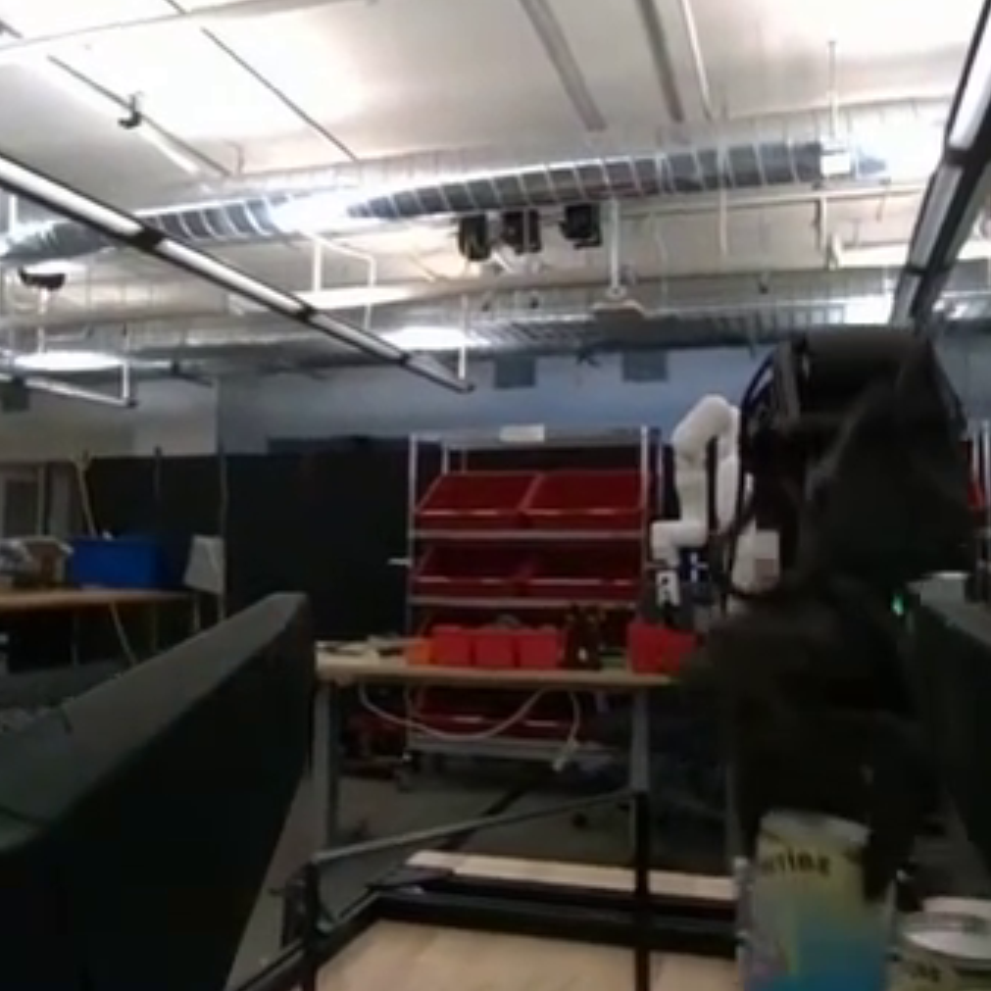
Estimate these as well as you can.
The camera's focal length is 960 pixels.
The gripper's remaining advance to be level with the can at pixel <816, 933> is 22 centimeters.
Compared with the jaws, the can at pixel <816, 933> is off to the right.
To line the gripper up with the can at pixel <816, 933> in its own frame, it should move 10 centimeters to the right and 26 centimeters down.
